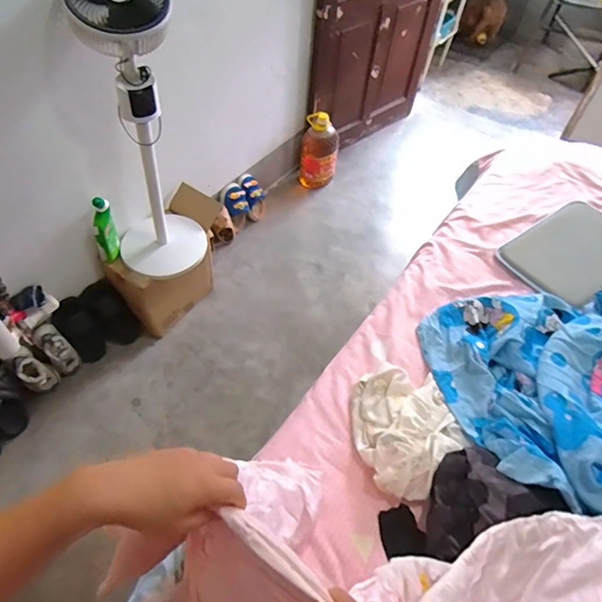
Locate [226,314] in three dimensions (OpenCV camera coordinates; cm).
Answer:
(-30.3, 5.0, 177.3)

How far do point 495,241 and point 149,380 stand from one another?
46.73 inches

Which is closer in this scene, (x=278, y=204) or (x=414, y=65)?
(x=278, y=204)

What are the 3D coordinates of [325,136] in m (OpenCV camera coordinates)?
(0.108, -0.760, 2.059)

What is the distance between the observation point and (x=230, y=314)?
1.772 m

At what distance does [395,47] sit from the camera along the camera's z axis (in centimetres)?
227.8

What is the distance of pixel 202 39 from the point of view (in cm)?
149.9

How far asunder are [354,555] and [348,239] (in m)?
1.398

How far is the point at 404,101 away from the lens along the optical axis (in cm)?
265.8

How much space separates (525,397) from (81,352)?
1.315 metres

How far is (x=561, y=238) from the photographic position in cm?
128.0

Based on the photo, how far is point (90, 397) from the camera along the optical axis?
4.931ft

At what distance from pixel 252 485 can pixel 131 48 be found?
0.916m

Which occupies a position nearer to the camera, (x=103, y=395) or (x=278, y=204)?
(x=103, y=395)

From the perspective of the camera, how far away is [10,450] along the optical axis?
137.5cm

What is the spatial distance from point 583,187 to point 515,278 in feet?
1.659

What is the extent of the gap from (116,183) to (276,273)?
0.786 metres

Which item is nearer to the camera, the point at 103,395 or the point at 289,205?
the point at 103,395

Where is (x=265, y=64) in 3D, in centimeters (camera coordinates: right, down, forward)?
(-14.4, -96.0, 176.4)

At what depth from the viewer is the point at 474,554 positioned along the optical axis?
23.62 inches

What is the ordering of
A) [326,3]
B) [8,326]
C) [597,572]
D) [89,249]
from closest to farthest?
[597,572], [8,326], [89,249], [326,3]

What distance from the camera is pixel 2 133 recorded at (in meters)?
0.928

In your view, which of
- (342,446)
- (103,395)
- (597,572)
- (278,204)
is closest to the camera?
(597,572)
